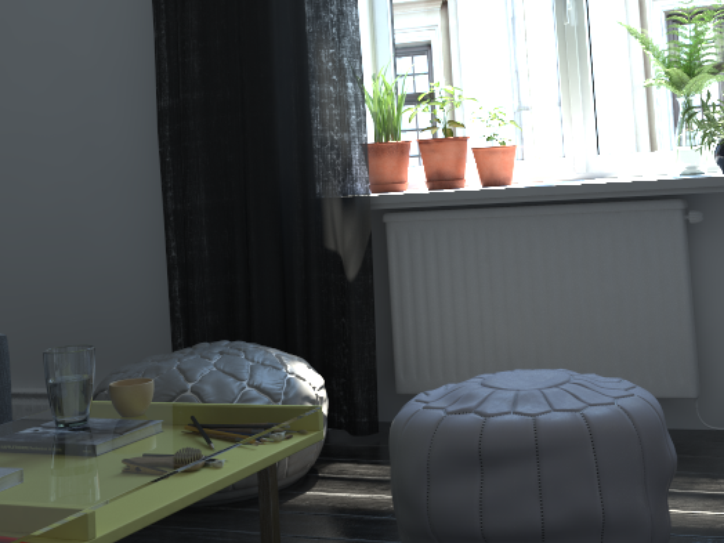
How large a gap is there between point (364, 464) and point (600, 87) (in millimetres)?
1523

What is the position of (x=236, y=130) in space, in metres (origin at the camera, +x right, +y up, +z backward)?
(-0.42, 0.47, -4.13)

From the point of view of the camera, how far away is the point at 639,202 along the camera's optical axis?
3.70 m

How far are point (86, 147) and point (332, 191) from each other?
43.9 inches

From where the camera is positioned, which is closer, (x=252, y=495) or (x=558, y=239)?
(x=252, y=495)

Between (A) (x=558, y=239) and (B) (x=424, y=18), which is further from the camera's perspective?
(B) (x=424, y=18)

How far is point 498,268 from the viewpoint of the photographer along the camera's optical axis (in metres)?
3.93

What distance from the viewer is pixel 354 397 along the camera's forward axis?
3985 millimetres

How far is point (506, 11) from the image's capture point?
4304 mm

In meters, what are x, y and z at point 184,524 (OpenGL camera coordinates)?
(-0.44, -0.62, -3.24)

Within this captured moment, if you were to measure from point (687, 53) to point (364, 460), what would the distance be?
1614 mm

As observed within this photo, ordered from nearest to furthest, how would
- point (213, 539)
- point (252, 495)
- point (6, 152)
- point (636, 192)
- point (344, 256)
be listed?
point (213, 539)
point (252, 495)
point (636, 192)
point (344, 256)
point (6, 152)

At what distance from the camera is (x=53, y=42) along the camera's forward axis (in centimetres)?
461

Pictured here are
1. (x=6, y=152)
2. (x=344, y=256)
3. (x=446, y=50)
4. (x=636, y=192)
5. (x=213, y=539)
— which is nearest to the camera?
(x=213, y=539)

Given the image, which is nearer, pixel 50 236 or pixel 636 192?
pixel 636 192

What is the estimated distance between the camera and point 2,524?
9.18 meters

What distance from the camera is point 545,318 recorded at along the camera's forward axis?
3879mm

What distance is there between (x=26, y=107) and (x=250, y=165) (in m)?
1.12

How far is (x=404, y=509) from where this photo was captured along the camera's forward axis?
8.55 ft

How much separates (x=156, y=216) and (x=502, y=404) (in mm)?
2235

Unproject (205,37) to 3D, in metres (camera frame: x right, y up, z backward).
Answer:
(-0.54, 0.79, -4.13)

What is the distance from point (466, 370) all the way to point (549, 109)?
3.20ft

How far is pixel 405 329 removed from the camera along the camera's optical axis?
410cm
